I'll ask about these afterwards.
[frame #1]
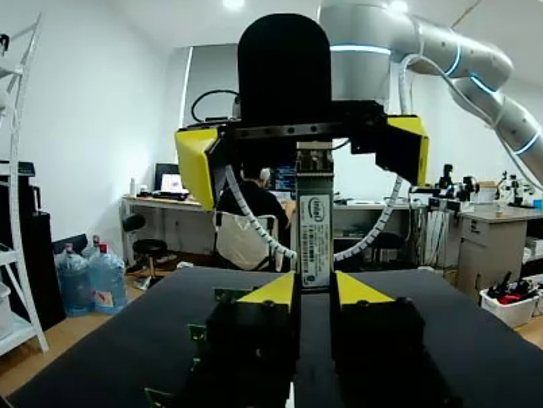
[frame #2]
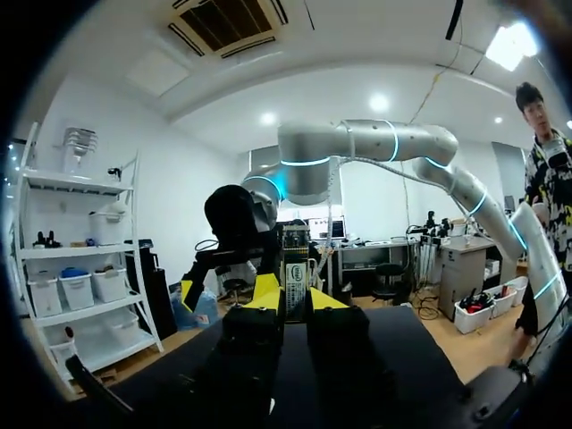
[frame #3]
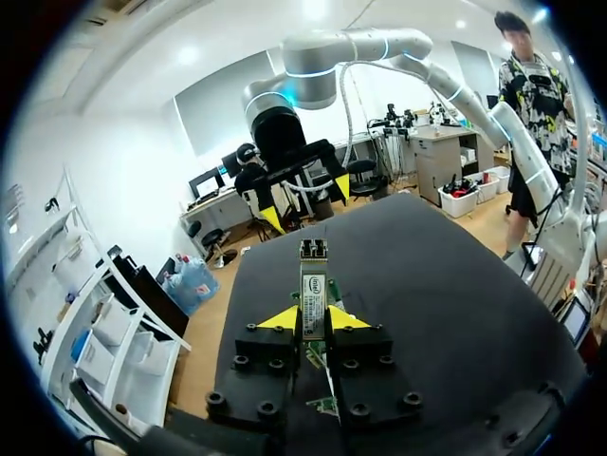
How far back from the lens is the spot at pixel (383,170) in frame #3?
263 centimeters
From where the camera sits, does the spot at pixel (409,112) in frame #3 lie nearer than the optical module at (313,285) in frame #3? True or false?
false
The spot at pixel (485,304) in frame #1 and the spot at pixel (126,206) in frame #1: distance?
319 centimeters
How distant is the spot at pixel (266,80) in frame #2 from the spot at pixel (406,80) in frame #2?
147 centimeters
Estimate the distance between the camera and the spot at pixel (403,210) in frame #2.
265 centimeters
